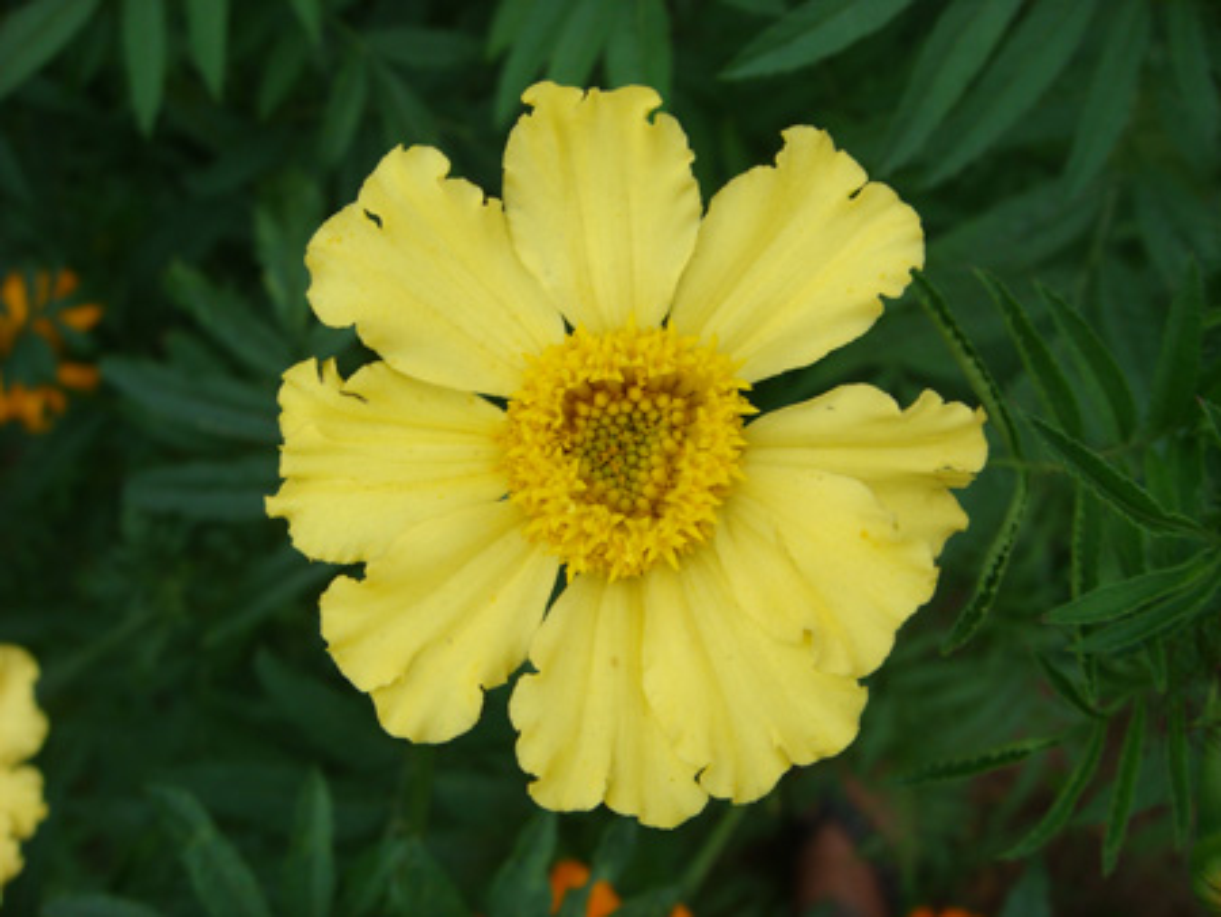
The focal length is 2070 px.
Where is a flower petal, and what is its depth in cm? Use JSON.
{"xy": [796, 259], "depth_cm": 14.9}
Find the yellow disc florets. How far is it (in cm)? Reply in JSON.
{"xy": [625, 446], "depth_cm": 15.3}
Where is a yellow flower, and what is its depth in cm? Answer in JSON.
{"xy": [617, 454], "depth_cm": 15.3}
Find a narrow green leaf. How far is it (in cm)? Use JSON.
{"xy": [970, 364], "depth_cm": 14.1}
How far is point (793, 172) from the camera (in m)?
0.147
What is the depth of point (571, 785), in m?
0.149
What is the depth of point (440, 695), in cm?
15.0
